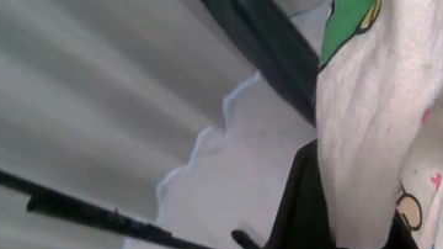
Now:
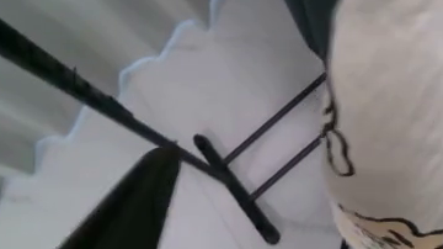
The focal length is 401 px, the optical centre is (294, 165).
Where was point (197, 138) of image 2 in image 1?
[235, 234]
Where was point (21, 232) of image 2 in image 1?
out of view
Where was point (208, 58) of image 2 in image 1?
[231, 157]
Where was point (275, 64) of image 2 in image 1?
[291, 149]
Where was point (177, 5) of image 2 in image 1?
[195, 118]
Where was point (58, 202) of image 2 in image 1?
out of view
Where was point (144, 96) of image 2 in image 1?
[181, 204]
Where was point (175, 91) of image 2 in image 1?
[207, 194]
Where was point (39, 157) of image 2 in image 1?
out of view
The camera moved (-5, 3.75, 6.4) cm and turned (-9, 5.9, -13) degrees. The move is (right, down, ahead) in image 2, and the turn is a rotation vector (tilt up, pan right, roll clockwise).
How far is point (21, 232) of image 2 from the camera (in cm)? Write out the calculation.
Match in image 1: out of view, so can't triangulate
Estimated depth ≈ 125.6 cm
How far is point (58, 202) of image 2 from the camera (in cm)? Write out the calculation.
Match in image 1: out of view, so can't triangulate
Estimated depth ≈ 126.0 cm
